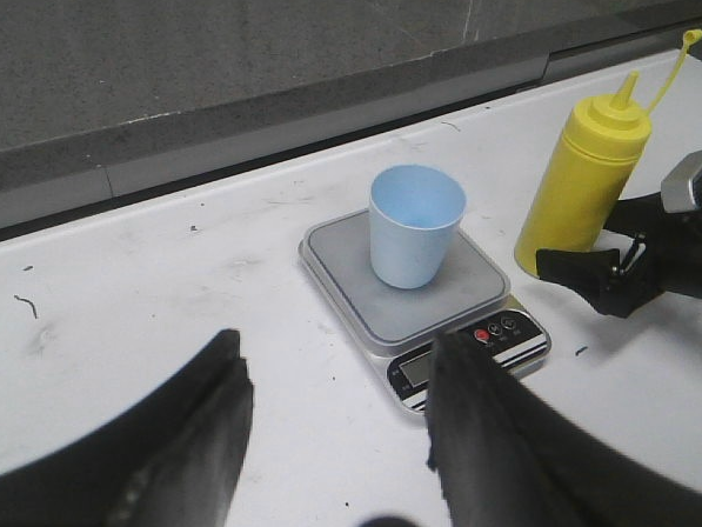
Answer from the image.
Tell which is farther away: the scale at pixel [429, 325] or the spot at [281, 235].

spot at [281, 235]

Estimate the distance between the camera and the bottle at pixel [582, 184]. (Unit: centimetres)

46.2

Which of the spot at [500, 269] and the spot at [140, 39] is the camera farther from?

spot at [140, 39]

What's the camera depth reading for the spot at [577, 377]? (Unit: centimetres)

47.2

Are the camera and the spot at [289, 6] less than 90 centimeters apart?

Yes

